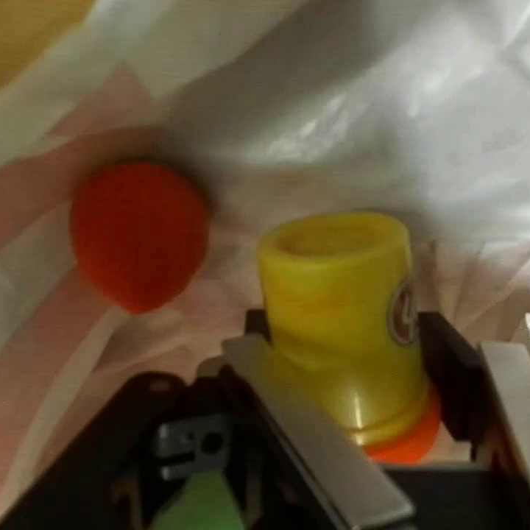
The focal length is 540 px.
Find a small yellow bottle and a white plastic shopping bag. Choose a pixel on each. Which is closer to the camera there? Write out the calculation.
Small yellow bottle: at (336, 295), depth ≈ 12.5 cm
White plastic shopping bag: at (472, 133), depth ≈ 16.6 cm
Depths: 12.5 < 16.6
Answer: small yellow bottle
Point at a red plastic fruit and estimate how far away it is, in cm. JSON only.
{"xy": [140, 235], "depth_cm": 16.5}
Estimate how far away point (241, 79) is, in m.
0.160
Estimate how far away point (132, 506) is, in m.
0.091
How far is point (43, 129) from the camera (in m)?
0.146
